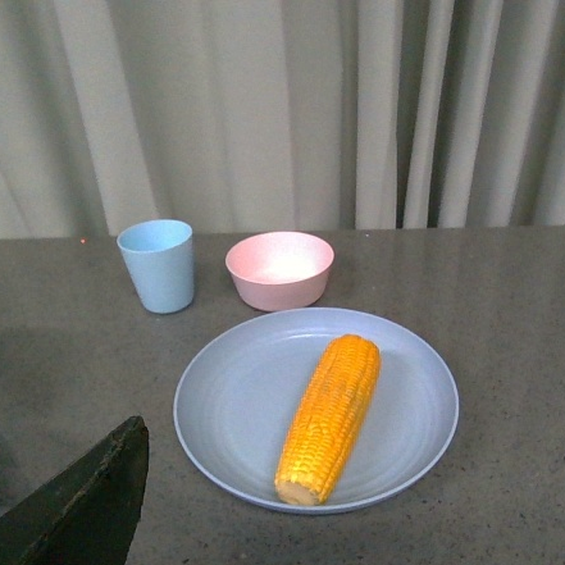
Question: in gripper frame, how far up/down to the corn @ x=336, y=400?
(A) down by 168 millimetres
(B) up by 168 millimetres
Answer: (A)

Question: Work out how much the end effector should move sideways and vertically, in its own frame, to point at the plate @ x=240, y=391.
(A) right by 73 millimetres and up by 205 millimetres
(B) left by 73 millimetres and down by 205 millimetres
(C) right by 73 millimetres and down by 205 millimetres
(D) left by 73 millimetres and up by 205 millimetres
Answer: (B)

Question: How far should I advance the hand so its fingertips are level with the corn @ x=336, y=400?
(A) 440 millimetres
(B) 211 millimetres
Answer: (B)

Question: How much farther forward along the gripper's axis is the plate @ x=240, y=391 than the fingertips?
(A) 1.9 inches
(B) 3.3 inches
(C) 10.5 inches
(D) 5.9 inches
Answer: (C)

